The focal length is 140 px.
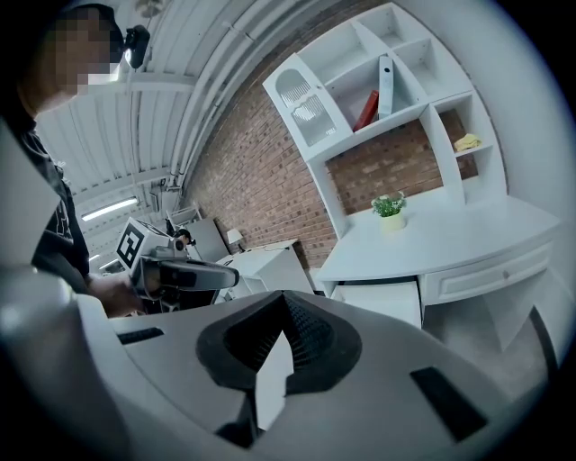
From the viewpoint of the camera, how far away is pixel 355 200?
94.6cm

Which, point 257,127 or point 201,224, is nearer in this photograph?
point 257,127

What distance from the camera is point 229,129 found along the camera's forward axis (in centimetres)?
140.3

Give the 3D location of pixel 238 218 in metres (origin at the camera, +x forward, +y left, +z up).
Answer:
(1.916, 0.685, 0.097)

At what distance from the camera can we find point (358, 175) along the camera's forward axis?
0.865 meters

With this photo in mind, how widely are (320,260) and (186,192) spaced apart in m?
3.456

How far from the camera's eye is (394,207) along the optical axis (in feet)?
1.857

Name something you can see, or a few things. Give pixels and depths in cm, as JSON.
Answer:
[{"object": "drawer", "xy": [382, 301], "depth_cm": 45.9}]

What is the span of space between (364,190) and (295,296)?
3.318ft

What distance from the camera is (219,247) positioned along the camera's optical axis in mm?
2276

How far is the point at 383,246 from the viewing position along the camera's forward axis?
1.669 feet

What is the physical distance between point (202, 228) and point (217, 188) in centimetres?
75.2

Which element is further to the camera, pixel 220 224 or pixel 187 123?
pixel 220 224

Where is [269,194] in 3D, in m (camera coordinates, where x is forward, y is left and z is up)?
(1.410, 0.165, 0.328)

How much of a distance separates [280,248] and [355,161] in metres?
0.979

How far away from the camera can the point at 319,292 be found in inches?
56.10

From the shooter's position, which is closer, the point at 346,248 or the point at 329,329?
the point at 329,329

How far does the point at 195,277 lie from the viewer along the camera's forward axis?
0.147 meters
